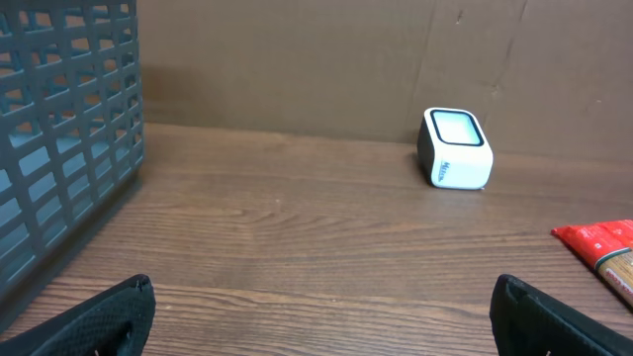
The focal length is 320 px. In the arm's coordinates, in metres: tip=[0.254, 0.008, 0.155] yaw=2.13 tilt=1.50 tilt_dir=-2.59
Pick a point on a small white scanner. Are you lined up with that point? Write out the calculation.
Small white scanner: at (453, 147)
Going straight down, the gripper lands: below the image
Gap right in the image ≈ 0.209 m
Gap up in the image ≈ 0.364 m
Image right, in the arm's axes = (cos(yaw), sin(yaw)) = (cos(2.13), sin(2.13)) = (-0.531, 0.848)
Image up, in the arm's axes = (-sin(yaw), cos(yaw)) = (-0.848, -0.531)
Move = gap right * image right + gap up * image up = 0.209 * (-0.531, 0.848) + 0.364 * (-0.848, -0.531) = (-0.420, -0.016) m
New position = tip + move = (0.254, 0.008) + (-0.420, -0.016) = (-0.166, -0.008) m
Distance to move = sqrt((-0.420)^2 + (-0.016)^2) = 0.420 m
Lined up (within 0.02 m)? 0.420 >= 0.02, so no
